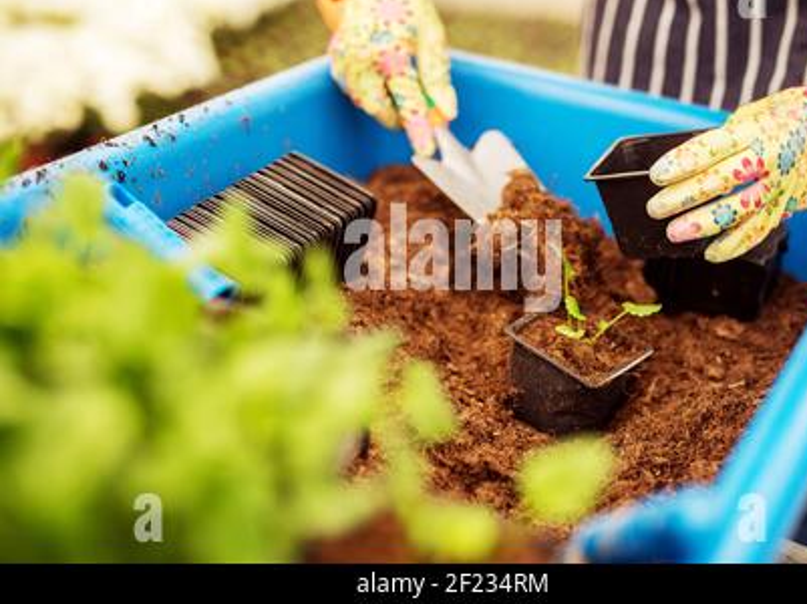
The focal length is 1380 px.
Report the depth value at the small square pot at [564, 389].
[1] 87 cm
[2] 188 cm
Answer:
1
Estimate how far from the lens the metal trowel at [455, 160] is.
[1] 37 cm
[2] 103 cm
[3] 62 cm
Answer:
2
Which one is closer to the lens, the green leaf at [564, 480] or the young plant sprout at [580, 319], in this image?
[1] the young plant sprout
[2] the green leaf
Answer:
2
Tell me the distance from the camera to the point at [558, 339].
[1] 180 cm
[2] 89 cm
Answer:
2
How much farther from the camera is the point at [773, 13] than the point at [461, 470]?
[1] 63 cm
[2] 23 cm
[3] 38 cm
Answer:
2
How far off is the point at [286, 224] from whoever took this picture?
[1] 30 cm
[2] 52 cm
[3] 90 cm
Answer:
3
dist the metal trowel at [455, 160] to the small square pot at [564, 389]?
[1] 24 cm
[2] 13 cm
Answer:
1
